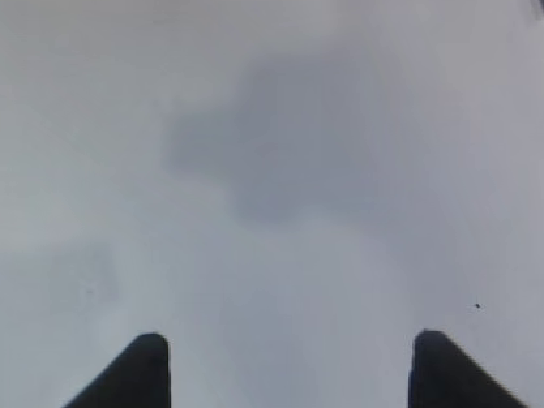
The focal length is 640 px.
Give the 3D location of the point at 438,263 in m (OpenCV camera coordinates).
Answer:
(0.069, 0.025, 0.266)

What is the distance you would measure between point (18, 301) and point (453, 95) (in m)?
0.195

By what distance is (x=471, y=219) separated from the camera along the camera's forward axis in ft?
0.885

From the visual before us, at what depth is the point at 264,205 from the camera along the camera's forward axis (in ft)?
0.856

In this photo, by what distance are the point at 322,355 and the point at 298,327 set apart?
1.5cm

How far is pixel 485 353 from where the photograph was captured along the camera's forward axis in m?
0.265

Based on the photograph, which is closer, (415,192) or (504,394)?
(504,394)

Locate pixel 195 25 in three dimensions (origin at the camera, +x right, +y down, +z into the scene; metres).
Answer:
(-0.032, -0.074, 0.266)

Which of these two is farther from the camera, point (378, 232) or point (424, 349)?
point (378, 232)

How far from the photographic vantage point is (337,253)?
262 mm

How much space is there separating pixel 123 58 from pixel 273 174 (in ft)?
0.251

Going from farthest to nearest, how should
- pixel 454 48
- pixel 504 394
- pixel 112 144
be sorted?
1. pixel 454 48
2. pixel 112 144
3. pixel 504 394

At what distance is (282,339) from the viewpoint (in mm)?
256

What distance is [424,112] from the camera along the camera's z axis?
0.273 metres

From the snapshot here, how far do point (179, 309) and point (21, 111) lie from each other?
0.326ft

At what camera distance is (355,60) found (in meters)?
0.272

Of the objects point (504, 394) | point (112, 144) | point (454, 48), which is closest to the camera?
point (504, 394)

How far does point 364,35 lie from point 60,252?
0.153 meters

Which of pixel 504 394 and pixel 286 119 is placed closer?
pixel 504 394

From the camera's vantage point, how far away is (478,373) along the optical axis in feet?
0.330

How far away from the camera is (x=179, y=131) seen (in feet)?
0.854

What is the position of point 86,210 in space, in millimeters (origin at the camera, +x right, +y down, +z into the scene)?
(-73, 3, 253)

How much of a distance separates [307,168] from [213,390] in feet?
0.315
